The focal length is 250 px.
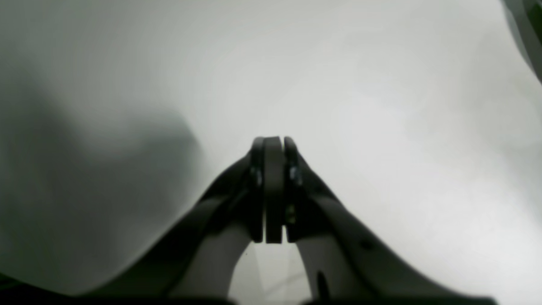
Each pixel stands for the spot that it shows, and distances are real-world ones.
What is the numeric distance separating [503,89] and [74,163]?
0.335m

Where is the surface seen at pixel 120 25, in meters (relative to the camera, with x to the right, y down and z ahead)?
(-0.133, -0.113, 0.217)

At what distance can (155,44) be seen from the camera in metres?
0.211

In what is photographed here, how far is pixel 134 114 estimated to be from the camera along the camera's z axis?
20.6cm

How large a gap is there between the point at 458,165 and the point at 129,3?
29.7cm

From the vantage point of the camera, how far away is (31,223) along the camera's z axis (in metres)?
0.206

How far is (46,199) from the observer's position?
20.7cm

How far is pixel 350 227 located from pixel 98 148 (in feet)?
0.721

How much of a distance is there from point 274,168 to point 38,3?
301 mm

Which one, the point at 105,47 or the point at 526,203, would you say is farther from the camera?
the point at 105,47

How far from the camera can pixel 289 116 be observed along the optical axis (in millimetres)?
192

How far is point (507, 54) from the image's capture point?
170 mm

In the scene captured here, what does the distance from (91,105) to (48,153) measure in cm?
5.7

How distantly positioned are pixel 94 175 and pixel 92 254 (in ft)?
0.211

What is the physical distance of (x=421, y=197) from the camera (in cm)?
16.9

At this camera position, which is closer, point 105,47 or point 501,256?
point 501,256

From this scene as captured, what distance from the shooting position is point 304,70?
194mm

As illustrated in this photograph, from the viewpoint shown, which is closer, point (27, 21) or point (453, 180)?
point (453, 180)

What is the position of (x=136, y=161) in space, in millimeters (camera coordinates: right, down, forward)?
(-112, 8, 204)

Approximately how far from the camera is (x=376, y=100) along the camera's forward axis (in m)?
0.182

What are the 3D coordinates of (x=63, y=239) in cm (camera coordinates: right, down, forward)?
(-17.4, 7.3, 20.2)
